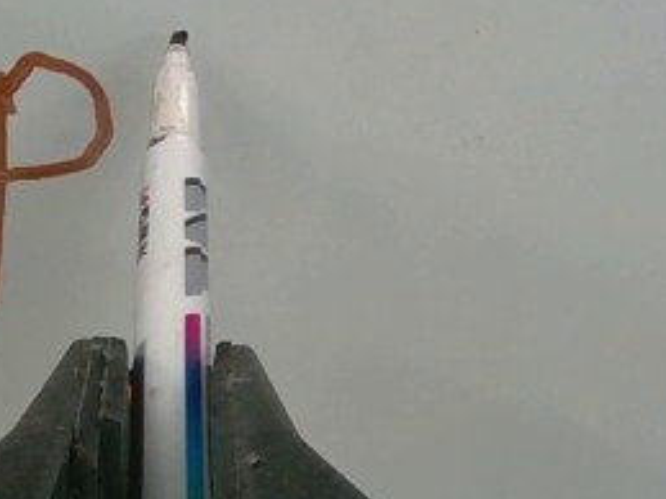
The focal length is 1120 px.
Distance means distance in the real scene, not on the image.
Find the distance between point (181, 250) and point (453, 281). 0.111 meters
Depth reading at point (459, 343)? 0.265 meters
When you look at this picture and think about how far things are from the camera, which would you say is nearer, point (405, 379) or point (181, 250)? Point (181, 250)
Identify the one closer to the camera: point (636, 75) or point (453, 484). Point (636, 75)
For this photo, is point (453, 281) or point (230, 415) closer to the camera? Point (230, 415)
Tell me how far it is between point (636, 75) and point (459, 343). 0.073 meters
